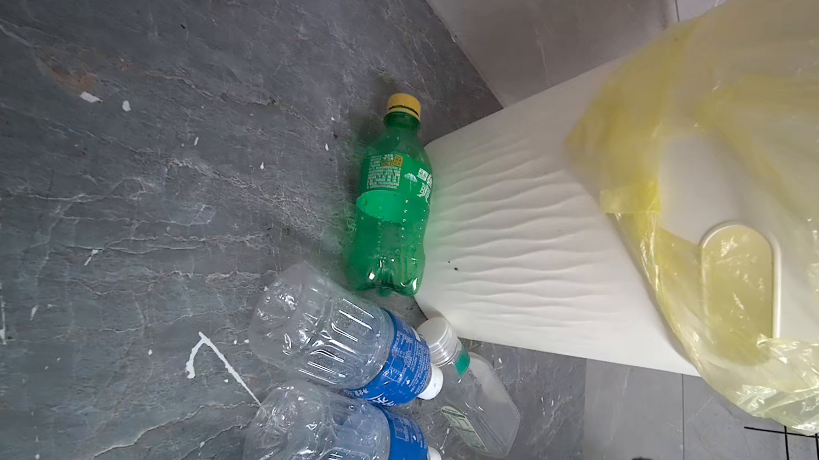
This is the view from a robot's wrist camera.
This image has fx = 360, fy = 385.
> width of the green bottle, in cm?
5.8 cm
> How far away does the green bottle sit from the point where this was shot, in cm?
27.8 cm
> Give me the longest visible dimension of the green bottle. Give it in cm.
16.3 cm
